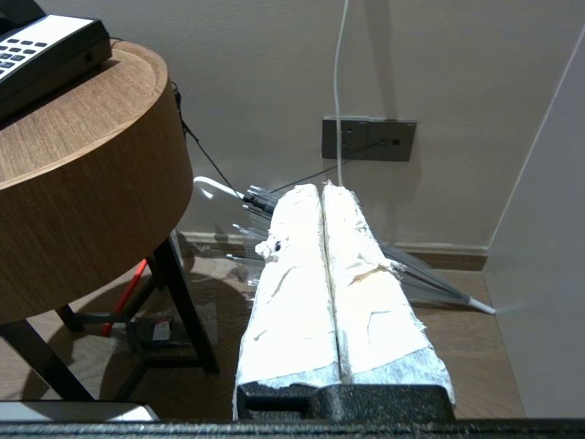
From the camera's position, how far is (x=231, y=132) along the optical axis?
2.658ft

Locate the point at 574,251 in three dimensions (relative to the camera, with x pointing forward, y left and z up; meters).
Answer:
(0.623, -0.446, -0.051)

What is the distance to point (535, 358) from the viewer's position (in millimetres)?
720

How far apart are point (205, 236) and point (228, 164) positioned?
0.874 feet

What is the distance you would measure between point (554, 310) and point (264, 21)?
2.280ft

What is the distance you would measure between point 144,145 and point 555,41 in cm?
67.4

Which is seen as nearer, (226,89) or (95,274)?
(95,274)

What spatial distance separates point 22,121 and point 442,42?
627 mm

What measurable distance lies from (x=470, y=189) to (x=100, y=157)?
768mm

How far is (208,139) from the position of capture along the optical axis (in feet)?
2.708

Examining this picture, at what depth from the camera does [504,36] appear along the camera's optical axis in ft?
2.132

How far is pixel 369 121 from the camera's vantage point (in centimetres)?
76.7

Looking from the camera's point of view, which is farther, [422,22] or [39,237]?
[422,22]

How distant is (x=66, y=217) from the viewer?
14.31 inches

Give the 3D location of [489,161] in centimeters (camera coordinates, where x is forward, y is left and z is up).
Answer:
(82.1, -40.8, 12.0)

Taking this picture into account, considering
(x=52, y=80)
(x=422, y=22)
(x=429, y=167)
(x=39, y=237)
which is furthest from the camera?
(x=429, y=167)

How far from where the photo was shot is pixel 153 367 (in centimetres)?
85.3

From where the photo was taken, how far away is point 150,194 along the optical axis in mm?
437

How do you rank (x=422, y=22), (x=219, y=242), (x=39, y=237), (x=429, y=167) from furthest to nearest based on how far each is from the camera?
1. (x=219, y=242)
2. (x=429, y=167)
3. (x=422, y=22)
4. (x=39, y=237)

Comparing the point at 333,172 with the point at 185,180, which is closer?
the point at 185,180

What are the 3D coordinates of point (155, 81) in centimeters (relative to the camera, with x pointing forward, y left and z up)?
(45.6, 16.2, 16.2)

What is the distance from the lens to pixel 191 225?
3.393 feet

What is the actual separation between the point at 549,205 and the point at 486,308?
12.07 inches
